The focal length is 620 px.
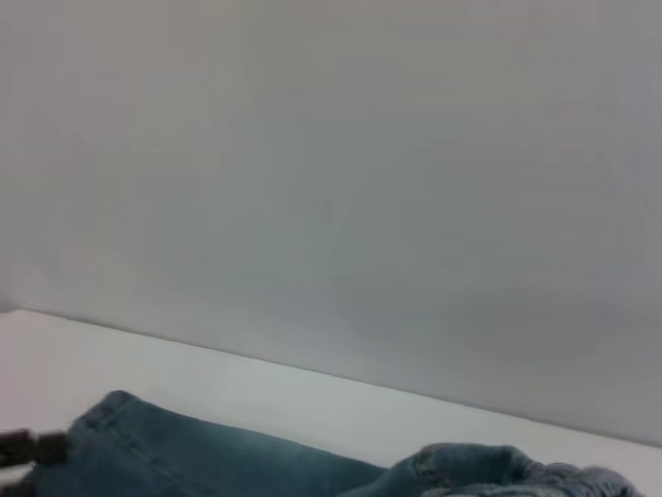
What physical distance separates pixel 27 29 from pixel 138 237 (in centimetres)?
18.8

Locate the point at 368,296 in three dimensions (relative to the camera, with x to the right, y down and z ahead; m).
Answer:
(0.022, 0.033, 0.444)

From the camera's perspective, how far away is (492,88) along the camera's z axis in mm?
305

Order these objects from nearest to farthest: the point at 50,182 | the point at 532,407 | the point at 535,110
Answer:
the point at 535,110
the point at 532,407
the point at 50,182

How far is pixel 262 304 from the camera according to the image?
525mm

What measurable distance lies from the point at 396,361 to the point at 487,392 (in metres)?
0.071

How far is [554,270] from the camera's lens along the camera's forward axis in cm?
34.8

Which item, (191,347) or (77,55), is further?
(191,347)

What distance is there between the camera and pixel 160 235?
545 millimetres

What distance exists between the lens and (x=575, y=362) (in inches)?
14.97

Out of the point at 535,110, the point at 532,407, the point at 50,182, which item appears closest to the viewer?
the point at 535,110

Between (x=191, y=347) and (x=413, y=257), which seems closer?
(x=413, y=257)

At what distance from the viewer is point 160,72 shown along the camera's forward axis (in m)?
0.420

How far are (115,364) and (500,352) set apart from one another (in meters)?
0.424

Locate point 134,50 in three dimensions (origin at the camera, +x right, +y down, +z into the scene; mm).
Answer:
(-135, -133, 420)

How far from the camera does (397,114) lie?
0.340 m

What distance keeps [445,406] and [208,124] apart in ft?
0.857

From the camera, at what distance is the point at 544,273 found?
35.3 centimetres

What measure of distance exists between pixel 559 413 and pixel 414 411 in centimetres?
10.3

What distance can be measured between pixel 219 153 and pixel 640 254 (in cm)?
27.2

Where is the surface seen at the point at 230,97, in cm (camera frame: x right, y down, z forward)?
(-6.8, -9.7, 39.9)

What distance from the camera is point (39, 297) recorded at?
786mm

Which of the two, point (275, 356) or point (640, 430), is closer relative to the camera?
point (640, 430)
